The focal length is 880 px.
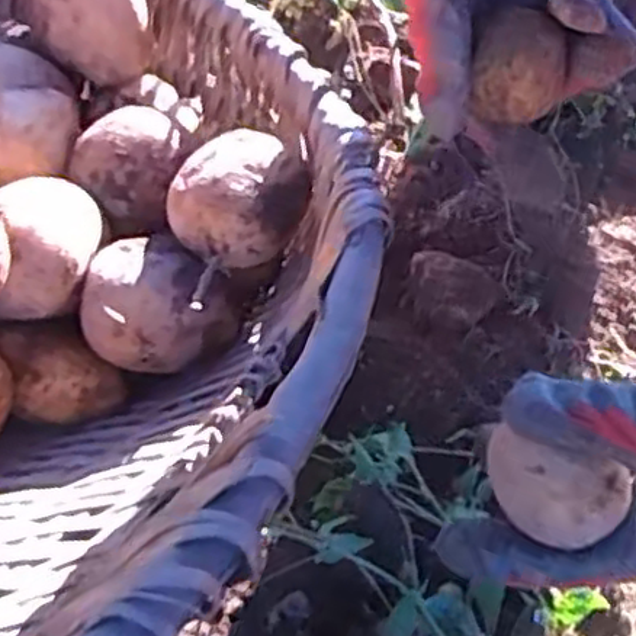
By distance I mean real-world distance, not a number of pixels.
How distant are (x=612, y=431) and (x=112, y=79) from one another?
0.321 m

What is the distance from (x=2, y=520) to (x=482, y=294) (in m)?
0.260

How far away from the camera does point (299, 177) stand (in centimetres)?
40.2

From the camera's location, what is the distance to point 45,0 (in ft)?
1.498

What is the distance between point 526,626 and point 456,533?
8.3cm

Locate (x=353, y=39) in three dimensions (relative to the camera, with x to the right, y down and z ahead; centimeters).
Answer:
(2.7, -18.5, 60.0)

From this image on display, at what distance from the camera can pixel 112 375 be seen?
398 mm

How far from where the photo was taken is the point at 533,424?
28.3cm

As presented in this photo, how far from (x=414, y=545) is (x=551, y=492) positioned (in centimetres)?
11.8

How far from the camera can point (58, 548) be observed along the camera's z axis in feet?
0.954

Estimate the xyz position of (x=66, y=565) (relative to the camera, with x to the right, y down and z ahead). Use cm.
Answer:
(-7.4, 7.5, 27.6)

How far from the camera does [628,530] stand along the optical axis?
0.292 metres

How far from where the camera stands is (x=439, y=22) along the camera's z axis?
35.6 cm

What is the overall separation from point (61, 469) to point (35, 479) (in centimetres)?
1.1

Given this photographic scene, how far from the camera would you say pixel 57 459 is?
0.371 metres

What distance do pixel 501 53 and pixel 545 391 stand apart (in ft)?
0.478

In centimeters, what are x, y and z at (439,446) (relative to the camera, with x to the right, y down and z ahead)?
(6.2, 6.5, 43.5)

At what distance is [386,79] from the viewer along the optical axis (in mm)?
580
